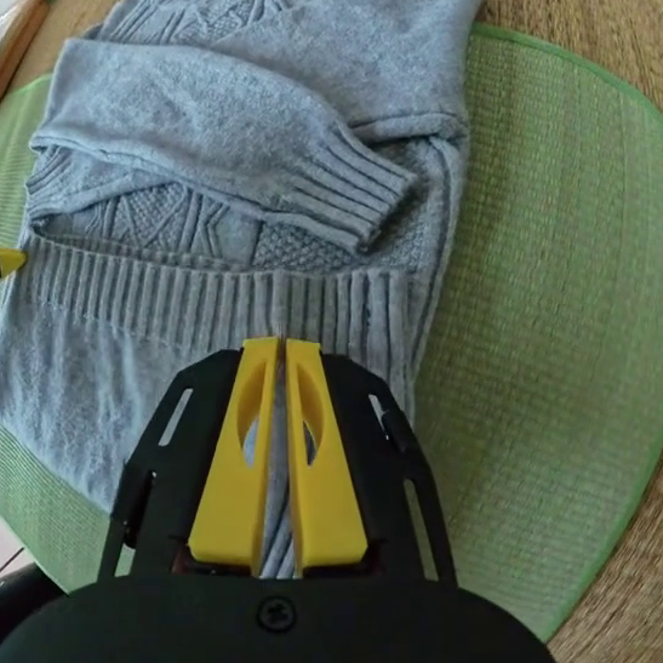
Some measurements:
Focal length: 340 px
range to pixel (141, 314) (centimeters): 21.3
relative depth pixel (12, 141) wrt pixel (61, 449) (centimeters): 8.0
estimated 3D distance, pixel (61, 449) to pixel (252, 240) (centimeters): 24.6
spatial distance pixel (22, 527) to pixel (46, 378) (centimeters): 24.6
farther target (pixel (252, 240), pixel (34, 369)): pixel (34, 369)
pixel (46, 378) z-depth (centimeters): 23.3
